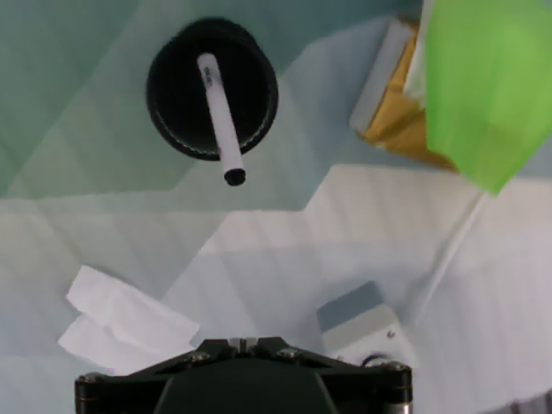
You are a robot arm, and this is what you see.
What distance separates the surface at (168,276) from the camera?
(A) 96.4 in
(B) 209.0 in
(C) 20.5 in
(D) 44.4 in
C
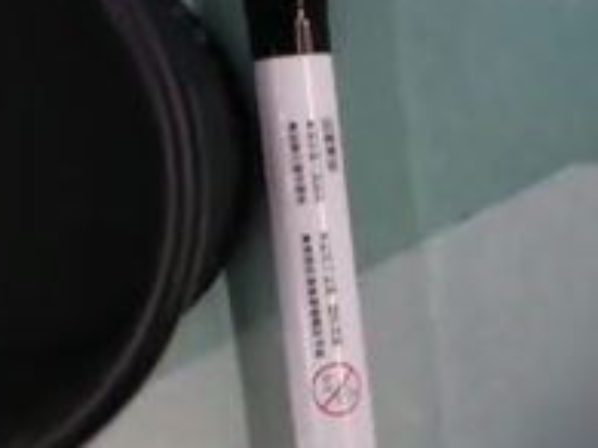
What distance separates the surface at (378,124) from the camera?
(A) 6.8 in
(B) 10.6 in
B
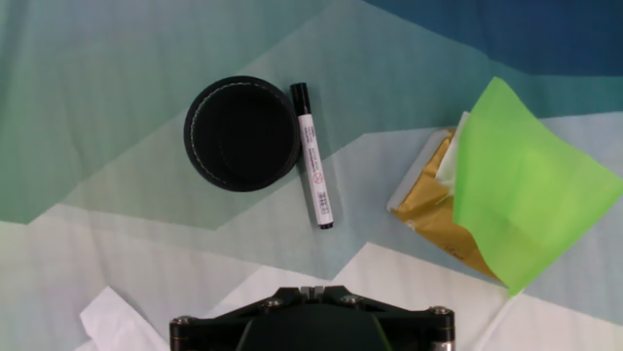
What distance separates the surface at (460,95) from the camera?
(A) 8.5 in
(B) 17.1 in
B
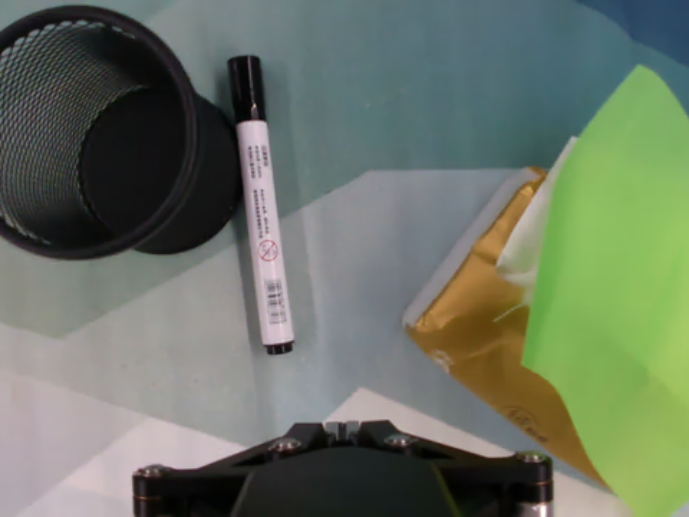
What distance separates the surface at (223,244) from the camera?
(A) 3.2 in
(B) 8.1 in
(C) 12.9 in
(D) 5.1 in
C
